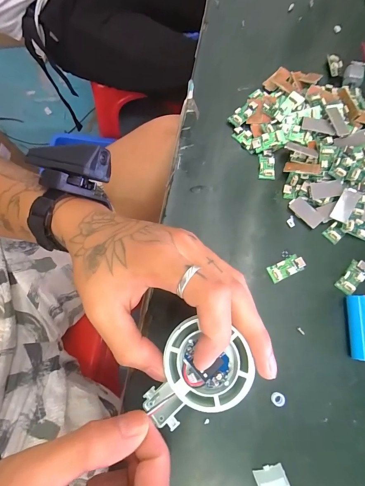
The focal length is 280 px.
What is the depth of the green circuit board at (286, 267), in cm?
24.2
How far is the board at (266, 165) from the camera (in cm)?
26.9
